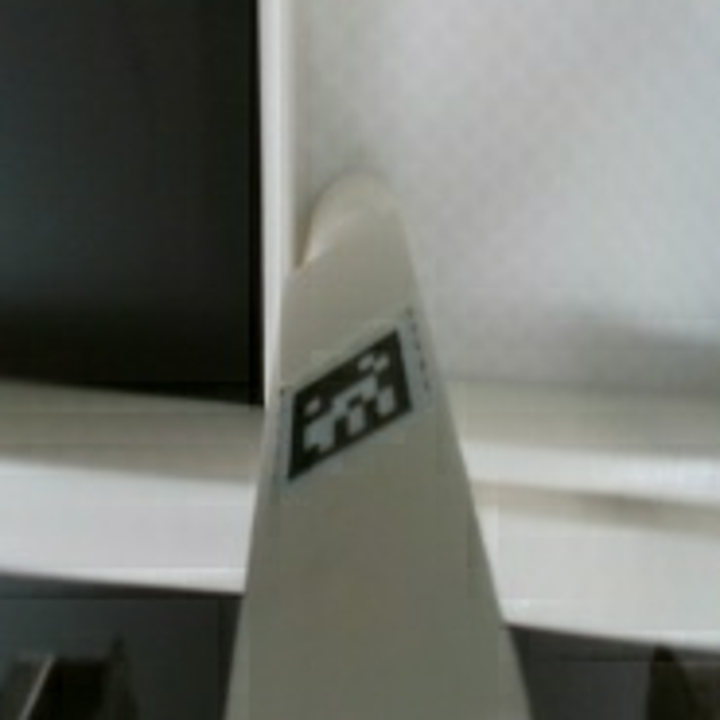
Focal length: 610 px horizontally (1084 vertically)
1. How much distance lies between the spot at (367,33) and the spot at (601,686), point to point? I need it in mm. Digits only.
154
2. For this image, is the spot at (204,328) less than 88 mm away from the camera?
No.
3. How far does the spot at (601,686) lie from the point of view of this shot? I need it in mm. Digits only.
223
